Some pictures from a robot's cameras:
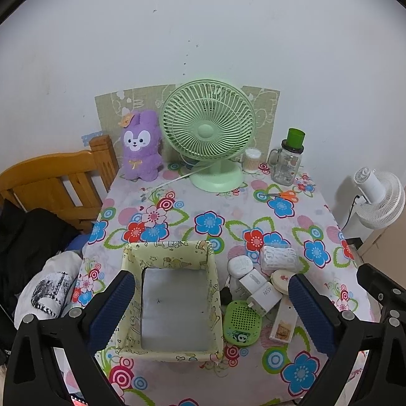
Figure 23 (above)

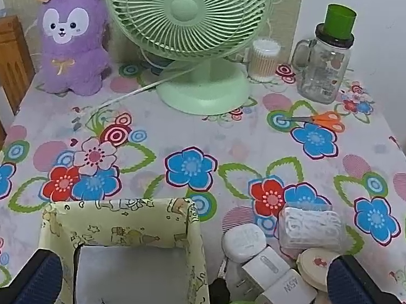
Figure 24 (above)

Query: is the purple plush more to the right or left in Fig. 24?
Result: left
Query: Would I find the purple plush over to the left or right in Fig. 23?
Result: left
